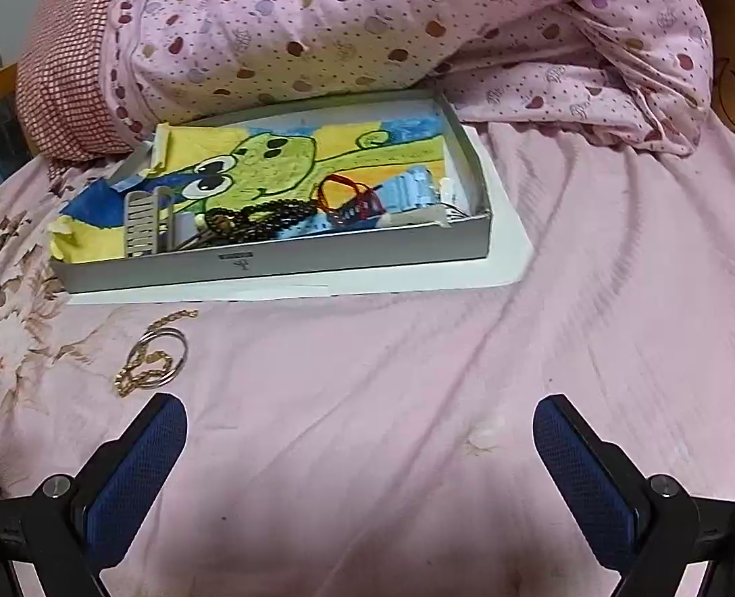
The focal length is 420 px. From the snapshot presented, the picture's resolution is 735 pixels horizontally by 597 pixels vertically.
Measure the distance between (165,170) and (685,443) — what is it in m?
0.512

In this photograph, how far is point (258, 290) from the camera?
267 millimetres

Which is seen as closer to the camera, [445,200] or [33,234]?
[445,200]

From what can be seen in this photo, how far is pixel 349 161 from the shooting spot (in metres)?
0.369

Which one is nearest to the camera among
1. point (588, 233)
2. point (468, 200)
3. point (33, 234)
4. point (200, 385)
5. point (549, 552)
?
point (549, 552)

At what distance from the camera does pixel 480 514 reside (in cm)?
14.5

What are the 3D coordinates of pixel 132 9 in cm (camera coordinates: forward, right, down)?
(35.0, -28.3, -34.5)

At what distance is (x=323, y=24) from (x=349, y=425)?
33.5cm

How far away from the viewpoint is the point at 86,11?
0.358 metres

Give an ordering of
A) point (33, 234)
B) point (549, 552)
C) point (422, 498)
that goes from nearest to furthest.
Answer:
point (549, 552)
point (422, 498)
point (33, 234)

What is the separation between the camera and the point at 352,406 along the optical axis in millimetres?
193

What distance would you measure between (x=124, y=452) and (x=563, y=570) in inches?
5.92

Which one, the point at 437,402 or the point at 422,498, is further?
the point at 437,402

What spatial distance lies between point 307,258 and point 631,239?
0.215 meters

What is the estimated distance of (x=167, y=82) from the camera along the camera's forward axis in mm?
366

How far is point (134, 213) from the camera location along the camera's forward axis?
26.1cm

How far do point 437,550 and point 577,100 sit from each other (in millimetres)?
403

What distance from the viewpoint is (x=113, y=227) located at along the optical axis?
34.5 cm

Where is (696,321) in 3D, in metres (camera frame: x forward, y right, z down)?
(0.178, 0.183, 0.015)

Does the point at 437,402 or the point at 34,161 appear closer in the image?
the point at 437,402

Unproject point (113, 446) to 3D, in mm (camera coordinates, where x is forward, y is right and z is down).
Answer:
(78, -58, 35)

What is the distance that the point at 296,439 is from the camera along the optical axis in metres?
0.184

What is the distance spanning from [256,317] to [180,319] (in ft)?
0.185
